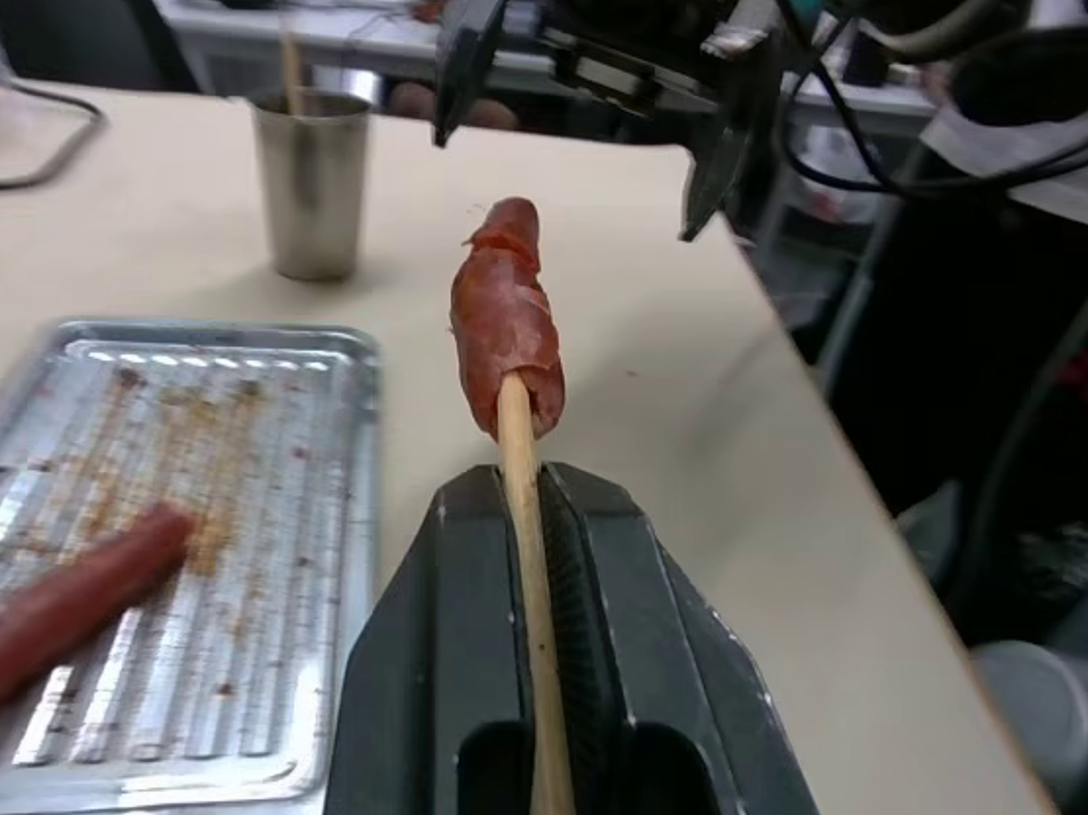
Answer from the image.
> Which side edge of the image is the cup at (312, 155) not close to, left or right?
Options: right | left
right
> Which half of a non-mirrored copy of this photo contains the cup at (312, 155), left or right?
Options: left | right
left
